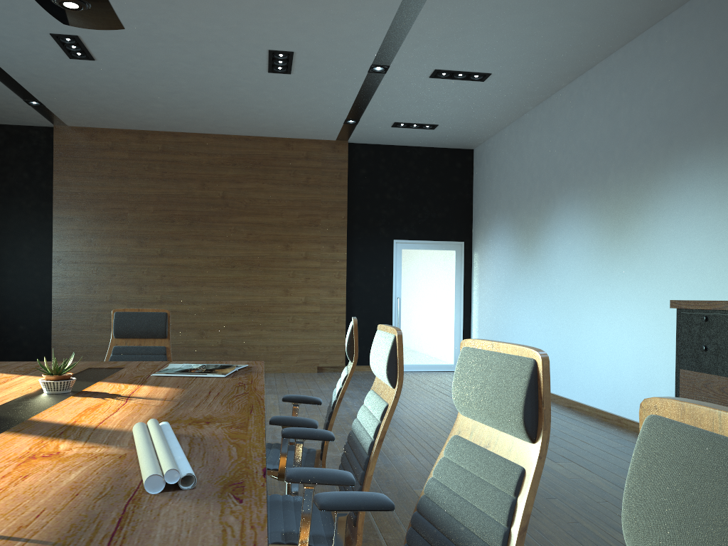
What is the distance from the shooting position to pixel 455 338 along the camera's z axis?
34.5 feet

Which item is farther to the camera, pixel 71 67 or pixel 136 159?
pixel 136 159

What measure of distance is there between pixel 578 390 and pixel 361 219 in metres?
4.69

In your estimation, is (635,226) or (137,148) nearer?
(635,226)

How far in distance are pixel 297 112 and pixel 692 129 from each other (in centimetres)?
509

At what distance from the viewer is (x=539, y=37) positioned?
5.98 m

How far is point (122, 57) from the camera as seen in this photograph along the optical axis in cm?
666

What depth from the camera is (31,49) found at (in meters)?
6.46

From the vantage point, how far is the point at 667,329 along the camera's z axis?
214 inches

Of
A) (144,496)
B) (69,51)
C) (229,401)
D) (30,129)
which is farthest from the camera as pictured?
(30,129)

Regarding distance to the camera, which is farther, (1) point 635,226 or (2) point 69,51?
(2) point 69,51

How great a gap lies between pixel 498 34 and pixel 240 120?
4.30 meters

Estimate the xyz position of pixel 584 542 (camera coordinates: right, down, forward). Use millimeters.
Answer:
(1118, 1215, 3190)

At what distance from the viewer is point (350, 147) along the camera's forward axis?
33.4 ft

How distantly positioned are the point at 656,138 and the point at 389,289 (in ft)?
17.5

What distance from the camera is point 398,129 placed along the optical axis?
9361 mm

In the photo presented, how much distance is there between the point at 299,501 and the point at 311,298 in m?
7.62

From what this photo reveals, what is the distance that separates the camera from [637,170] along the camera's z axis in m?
5.91

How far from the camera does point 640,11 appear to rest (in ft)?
17.7

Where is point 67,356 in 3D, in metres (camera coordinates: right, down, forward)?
(-4.44, 0.82, 9.45)

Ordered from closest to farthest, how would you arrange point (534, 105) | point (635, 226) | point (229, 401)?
1. point (229, 401)
2. point (635, 226)
3. point (534, 105)

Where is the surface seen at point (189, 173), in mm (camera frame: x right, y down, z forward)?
(-2688, -1976, 9700)

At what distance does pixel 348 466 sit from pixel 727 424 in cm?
185
